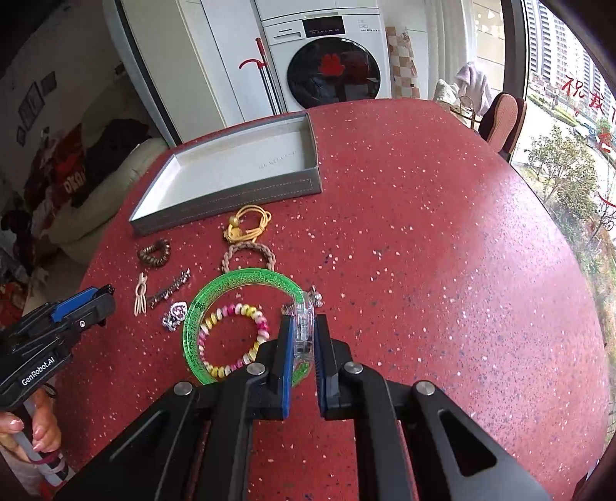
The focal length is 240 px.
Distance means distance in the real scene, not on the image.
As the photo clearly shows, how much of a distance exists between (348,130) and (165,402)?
0.436 meters

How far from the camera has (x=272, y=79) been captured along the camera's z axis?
2.750 ft

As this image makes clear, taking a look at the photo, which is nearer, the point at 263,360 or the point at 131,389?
the point at 263,360

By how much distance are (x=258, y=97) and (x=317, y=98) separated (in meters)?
0.333

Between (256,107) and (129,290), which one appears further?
(256,107)

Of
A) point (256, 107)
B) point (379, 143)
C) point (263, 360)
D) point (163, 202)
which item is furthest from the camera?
point (256, 107)

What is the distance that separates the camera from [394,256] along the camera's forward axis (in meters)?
0.205

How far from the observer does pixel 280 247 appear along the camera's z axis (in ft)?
0.784

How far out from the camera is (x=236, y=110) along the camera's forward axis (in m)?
1.106

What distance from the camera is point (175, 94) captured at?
2.539 ft

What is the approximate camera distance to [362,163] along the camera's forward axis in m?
0.299

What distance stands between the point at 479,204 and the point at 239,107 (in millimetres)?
1369

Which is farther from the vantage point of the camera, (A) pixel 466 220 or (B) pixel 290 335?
(A) pixel 466 220

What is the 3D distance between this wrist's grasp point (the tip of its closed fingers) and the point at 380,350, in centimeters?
7.2

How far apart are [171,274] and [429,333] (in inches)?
10.74

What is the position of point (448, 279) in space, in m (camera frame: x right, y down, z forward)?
(0.129, 0.015, 0.179)

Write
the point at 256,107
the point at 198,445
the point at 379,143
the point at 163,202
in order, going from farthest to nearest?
1. the point at 256,107
2. the point at 163,202
3. the point at 379,143
4. the point at 198,445

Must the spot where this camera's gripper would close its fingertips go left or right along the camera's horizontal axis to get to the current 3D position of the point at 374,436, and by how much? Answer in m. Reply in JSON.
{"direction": "right", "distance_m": 0.017}

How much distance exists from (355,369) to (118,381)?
0.268 meters

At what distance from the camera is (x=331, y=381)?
69 millimetres

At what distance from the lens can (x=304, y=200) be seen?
27.4 centimetres

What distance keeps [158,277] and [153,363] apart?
0.110 metres

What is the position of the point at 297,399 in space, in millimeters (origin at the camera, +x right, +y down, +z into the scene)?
(-3, 99, 153)

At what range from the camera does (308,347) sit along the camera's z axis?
11.2 cm

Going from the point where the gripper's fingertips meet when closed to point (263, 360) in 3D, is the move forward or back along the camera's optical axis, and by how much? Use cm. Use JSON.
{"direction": "back", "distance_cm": 4.5}

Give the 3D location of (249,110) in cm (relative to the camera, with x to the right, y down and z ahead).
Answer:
(-30.4, -89.4, 115.7)

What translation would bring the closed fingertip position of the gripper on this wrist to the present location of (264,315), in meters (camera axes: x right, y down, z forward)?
(-0.033, 0.008, 0.070)
